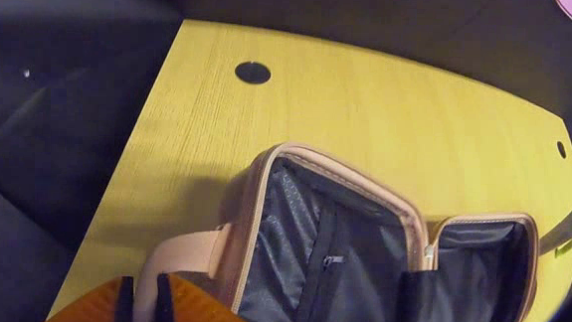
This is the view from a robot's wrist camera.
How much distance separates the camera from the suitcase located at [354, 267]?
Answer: 26.4cm.
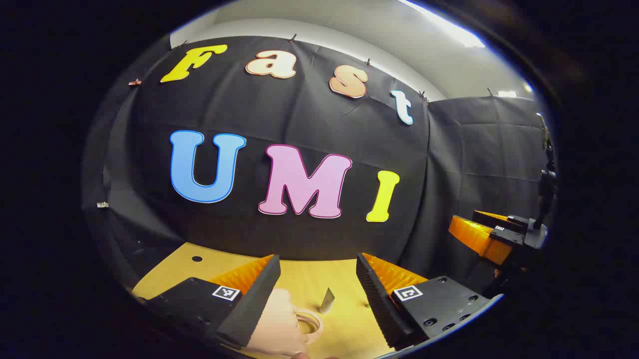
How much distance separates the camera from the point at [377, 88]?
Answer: 69.2cm.
